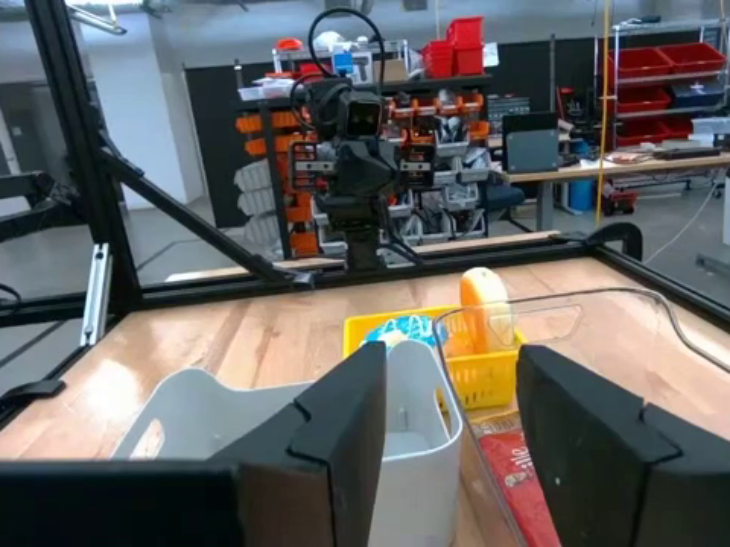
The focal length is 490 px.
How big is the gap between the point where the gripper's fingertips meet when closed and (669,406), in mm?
361

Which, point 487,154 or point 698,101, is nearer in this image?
point 487,154

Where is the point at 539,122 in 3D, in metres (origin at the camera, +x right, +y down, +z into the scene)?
(0.777, -0.674, 2.131)

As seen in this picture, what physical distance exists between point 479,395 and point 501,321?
0.064 m

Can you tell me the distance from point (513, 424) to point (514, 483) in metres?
0.065

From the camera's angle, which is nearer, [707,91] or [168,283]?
[168,283]

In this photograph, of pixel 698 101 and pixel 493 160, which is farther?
pixel 698 101

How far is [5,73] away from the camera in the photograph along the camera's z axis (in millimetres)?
4411

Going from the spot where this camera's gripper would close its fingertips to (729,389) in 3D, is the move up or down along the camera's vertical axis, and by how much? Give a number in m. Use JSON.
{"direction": "down", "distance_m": 0.079}

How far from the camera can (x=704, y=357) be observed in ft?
1.426

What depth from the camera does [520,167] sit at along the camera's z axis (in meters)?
2.198

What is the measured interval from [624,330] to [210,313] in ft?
1.743

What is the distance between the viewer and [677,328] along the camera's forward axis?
1.596ft

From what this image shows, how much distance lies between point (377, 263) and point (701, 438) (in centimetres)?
69.7

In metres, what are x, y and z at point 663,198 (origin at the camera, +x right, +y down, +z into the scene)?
(2.824, -0.712, 4.415)

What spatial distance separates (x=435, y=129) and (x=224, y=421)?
6.554ft

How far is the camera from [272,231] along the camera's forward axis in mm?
2783

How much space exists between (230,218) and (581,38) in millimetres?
3524

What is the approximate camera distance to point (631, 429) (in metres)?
0.063

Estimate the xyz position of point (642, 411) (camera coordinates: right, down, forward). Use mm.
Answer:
(41, 20, 68)

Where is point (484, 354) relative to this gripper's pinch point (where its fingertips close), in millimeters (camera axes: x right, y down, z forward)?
(75, 45, 270)

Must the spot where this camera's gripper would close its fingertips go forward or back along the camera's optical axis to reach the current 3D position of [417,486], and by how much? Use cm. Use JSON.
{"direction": "forward", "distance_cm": 13.8}

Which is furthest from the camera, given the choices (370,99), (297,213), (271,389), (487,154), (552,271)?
(297,213)

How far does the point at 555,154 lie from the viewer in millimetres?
2161

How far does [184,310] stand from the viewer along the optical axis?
0.722m

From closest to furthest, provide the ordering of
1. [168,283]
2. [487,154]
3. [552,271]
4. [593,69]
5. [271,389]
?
1. [271,389]
2. [552,271]
3. [168,283]
4. [487,154]
5. [593,69]

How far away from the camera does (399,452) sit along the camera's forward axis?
0.363 meters
